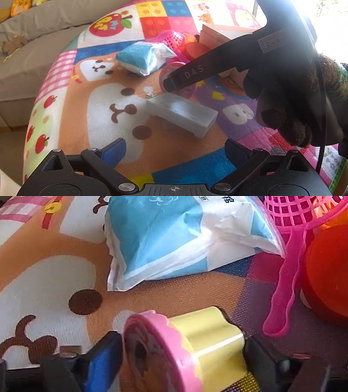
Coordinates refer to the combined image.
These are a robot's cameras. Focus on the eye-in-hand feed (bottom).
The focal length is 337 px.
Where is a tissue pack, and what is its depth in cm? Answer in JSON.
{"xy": [180, 230], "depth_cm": 19.7}
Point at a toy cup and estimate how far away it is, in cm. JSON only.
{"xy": [184, 360], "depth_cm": 10.5}
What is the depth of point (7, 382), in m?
0.077
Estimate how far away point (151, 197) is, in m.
0.214
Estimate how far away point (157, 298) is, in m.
0.211
